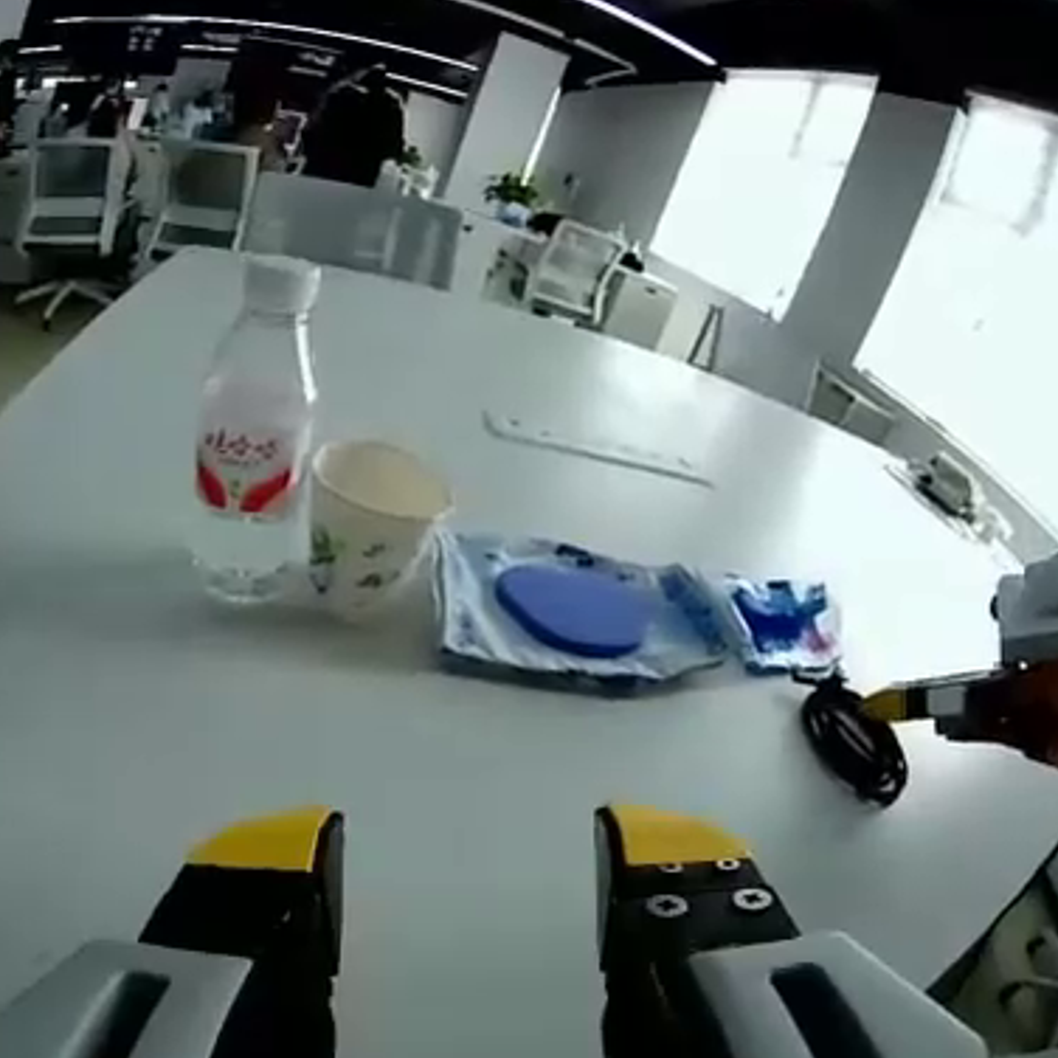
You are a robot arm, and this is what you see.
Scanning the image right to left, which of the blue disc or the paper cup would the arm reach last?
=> the paper cup
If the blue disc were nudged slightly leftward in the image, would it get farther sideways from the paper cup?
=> no
